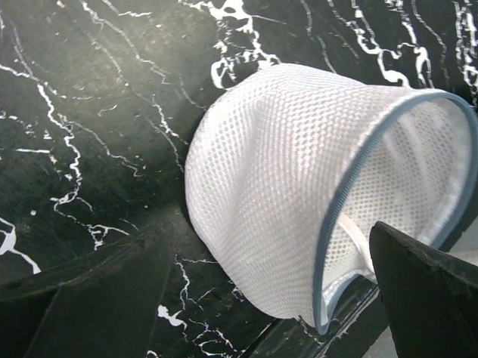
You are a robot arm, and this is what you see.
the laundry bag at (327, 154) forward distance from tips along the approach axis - 1.0 in
